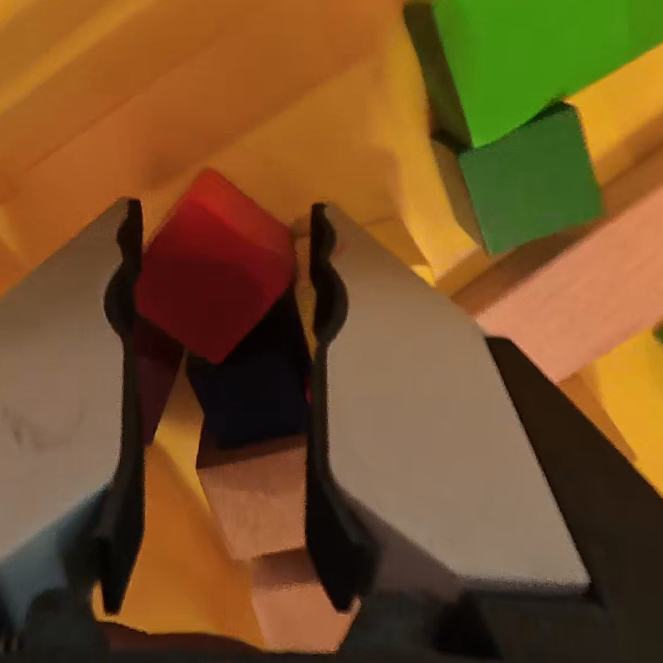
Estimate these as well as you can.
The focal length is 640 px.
**what is distance between the spot at pixel (225,210) and the spot at pixel (360,50)
Answer in centimetres. Number only.**
5.1

**From this vantage point, how far off is the spot at pixel (514,414) in centimetres? Number only.**
8.7

**distance the spot at pixel (5,396) and the red block @ (214,269)
Answer in centimetres. Number only.**
6.3

**Find which of the spot at pixel (124,418) and the spot at pixel (312,10) lies farther from the camera.**
spot at pixel (312,10)

**How far into the scene is the red block @ (214,269), counting from the camera in centimetres? Number only.**
13.5

**distance from camera to the spot at pixel (225,210) in centimetres? Number only.**
13.5

**hey which is further back, the spot at pixel (16,177) or the spot at pixel (5,396)**
spot at pixel (16,177)

**What's the depth to the spot at pixel (360,50) in centimetres? Number only.**
14.6

